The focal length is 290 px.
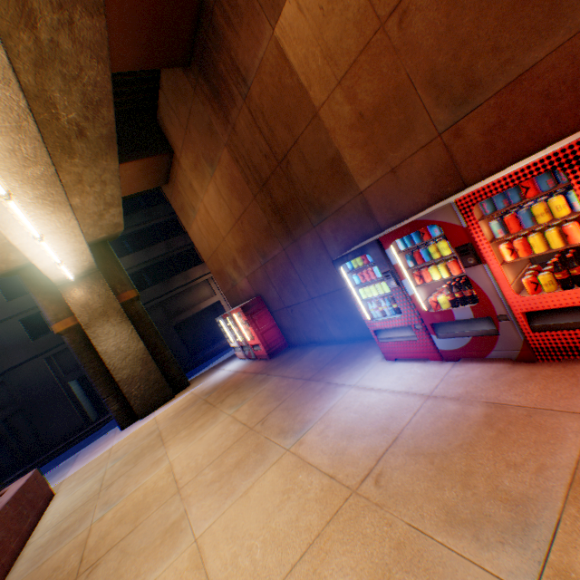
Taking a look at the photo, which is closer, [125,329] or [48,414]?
[125,329]

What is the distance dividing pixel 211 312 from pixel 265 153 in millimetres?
23622

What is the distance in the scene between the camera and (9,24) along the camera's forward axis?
3.77 metres

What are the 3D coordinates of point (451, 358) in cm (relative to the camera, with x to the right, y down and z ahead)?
(227, 96, 408)

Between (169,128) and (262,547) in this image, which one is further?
(169,128)

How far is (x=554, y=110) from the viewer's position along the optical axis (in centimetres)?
284

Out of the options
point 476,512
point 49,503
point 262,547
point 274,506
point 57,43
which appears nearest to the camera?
point 476,512

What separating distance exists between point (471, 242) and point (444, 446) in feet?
6.99

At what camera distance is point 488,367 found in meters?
3.58

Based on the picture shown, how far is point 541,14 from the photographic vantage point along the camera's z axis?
2.63m

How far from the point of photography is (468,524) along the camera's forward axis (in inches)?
83.0

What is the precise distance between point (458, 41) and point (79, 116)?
639cm

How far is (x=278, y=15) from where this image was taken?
460 cm

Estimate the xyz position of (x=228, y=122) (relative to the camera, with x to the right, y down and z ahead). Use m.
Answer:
(-1.44, -3.95, 6.85)

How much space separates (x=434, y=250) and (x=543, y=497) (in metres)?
2.58

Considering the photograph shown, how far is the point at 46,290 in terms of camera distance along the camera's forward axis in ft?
37.0

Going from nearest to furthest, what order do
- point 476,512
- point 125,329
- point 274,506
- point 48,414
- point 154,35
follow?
point 476,512 → point 274,506 → point 154,35 → point 125,329 → point 48,414

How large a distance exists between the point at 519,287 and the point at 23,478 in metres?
11.8

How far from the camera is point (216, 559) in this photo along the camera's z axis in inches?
119

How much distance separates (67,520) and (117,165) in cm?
818

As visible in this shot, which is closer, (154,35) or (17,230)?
(154,35)

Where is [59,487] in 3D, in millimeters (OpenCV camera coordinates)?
(-6971, 5958, 8766)

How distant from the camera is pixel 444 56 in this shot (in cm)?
329
